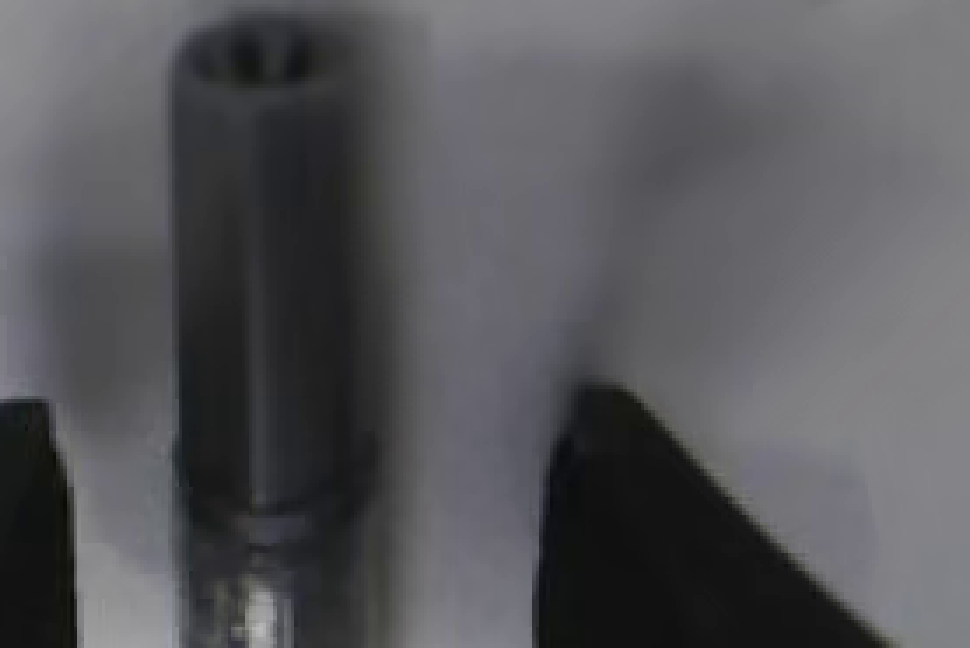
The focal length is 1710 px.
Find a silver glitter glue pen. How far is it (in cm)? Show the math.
Pixel: (278, 404)
Edge pixels: (181, 508), (370, 502)
Size in the image = √((370 − 181)² + (508 − 502)²) = 189 px
True size ≈ 1.3 cm
Distance from the camera = focal length × true size ÷ size in the image = 1710 × 1.3 ÷ 189 = 11.8 cm
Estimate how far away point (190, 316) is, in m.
0.11
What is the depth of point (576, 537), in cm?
10.6
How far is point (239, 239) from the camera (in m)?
0.10
